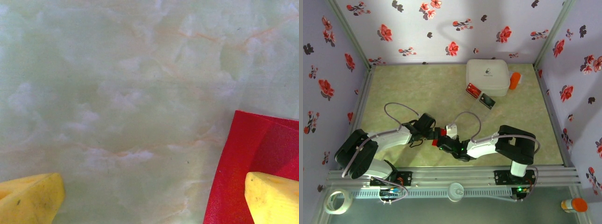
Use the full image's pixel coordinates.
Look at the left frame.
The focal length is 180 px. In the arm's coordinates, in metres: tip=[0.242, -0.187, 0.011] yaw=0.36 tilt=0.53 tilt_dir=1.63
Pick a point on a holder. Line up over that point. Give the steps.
Holder: at (254, 159)
Going straight down, the gripper lands at: (150, 166)
Error right in the image ≈ 0.053 m
Error up in the image ≈ 0.006 m
Image right, in the arm's axes = (cos(yaw), sin(yaw)) = (cos(0.36), sin(0.36)) = (0.936, 0.352)
Image up, in the arm's axes = (-sin(yaw), cos(yaw)) = (-0.352, 0.936)
Move = error right × image right + error up × image up = 0.053 × (0.936, 0.352) + 0.006 × (-0.352, 0.936) = (0.047, 0.024) m
New position = tip + move = (0.242, -0.187) + (0.047, 0.024) = (0.289, -0.163) m
Distance to move = √(0.047² + 0.024²) = 0.053 m
Lined up before moving (within 0.02 m)? 0.053 ≥ 0.02, so no
